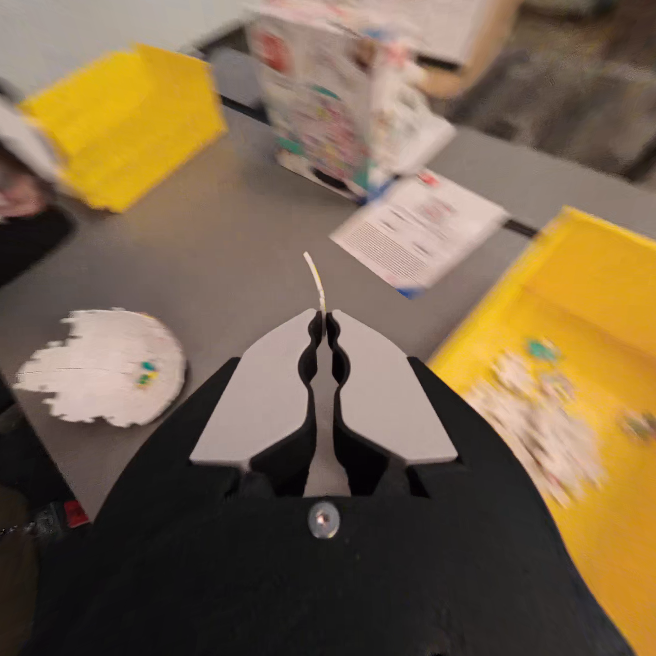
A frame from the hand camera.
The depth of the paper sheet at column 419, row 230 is 391 mm.
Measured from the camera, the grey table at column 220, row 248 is 415 mm away.
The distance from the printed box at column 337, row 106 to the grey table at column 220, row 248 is 242 mm.
